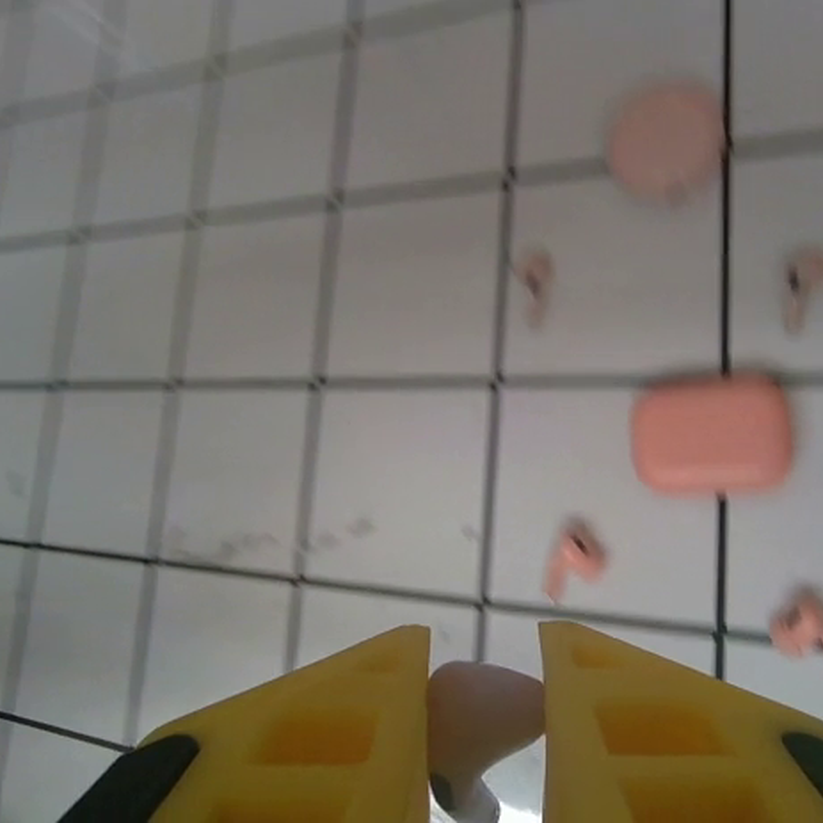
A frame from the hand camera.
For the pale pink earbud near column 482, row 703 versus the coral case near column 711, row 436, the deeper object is the coral case.
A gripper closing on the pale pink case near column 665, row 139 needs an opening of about 4.8 centimeters.
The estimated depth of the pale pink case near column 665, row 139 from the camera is 29.3 centimeters.
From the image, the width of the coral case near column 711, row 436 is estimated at 6.0 centimeters.
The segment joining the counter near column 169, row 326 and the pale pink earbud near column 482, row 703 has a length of 37.8 centimeters.
